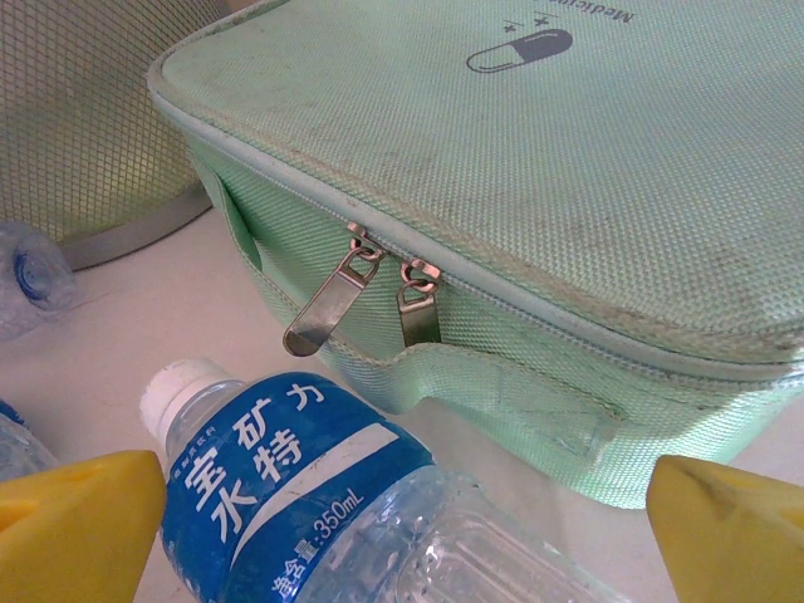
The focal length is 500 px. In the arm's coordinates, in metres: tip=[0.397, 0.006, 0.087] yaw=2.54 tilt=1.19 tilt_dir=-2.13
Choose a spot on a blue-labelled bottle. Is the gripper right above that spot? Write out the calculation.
Blue-labelled bottle: at (289, 490)
Going straight down, the gripper lands at: (413, 503)
Gap right in the image ≈ -0.027 m
Gap up in the image ≈ 0.002 m
Image right, in the arm's axes = (cos(yaw), sin(yaw)) = (cos(2.54), sin(2.54)) = (-0.824, 0.566)
Image up, in the arm's axes = (-sin(yaw), cos(yaw)) = (-0.566, -0.824)
Move = gap right × image right + gap up × image up = -0.027 × (-0.824, 0.566) + 0.002 × (-0.566, -0.824) = (0.021, -0.017) m
Goal = tip + move = (0.397, 0.006) + (0.021, -0.017) = (0.418, -0.011) m
Distance to move = √(0.021² + (-0.017)²) = 0.027 m
Lined up (within 0.02 m)? 0.027 ≥ 0.02, so no
